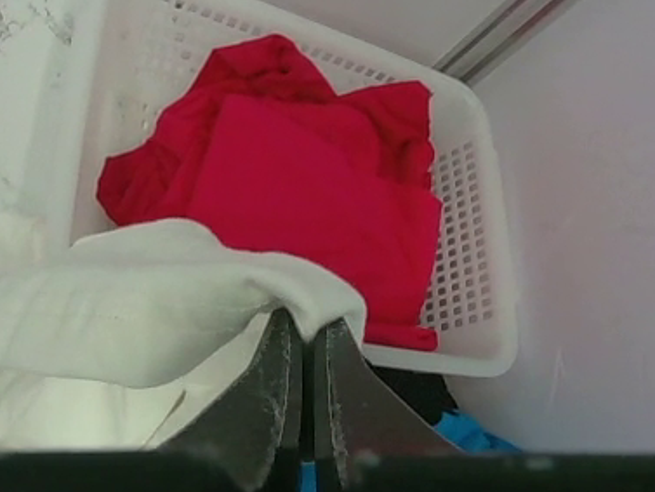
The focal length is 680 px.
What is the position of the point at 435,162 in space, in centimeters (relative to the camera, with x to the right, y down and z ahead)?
(9.7, -7.6, 61.7)

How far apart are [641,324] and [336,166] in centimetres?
25.4

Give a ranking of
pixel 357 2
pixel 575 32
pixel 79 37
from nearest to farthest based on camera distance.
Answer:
pixel 79 37 < pixel 575 32 < pixel 357 2

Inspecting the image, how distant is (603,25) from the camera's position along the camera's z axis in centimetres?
51.3

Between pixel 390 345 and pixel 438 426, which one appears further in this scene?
pixel 390 345

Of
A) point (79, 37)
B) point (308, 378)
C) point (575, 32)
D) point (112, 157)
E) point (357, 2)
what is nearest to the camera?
point (308, 378)

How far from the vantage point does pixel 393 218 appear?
56.7 centimetres

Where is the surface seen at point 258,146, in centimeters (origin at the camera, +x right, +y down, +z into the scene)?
(-5.4, -7.6, 52.2)

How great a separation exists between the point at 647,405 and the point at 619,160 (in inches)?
6.59

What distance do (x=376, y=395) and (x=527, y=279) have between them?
45.7cm

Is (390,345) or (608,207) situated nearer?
(608,207)

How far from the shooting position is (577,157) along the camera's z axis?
50.8cm

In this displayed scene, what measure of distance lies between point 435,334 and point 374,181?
0.136 metres

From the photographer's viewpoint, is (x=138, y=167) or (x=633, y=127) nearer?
(x=633, y=127)

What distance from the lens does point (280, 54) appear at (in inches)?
20.35

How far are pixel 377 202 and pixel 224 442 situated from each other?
48.9 centimetres

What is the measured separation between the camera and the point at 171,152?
0.513 meters

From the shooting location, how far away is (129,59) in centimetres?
51.9

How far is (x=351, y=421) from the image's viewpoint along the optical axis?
0.087m

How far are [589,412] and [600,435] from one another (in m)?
0.016

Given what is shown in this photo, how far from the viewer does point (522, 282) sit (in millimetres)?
533

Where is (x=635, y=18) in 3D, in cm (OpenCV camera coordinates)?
(22.2, -16.4, 48.7)

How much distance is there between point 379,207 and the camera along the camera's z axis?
0.563 meters
